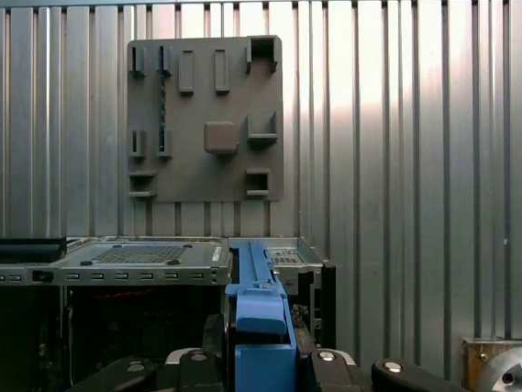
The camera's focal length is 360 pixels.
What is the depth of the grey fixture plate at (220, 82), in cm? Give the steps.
Real size ~ 21.2 cm
Opposite edges: (204, 38), (206, 200)
Size in pixels = sqrt((206 - 204)**2 + (200 - 38)**2) = 162 px
Depth = focal length * real size / size in pixels = 360 * 21.2 / 162 = 47.1 cm
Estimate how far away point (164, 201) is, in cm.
48.1
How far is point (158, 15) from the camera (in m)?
0.489
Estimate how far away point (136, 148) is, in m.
0.468
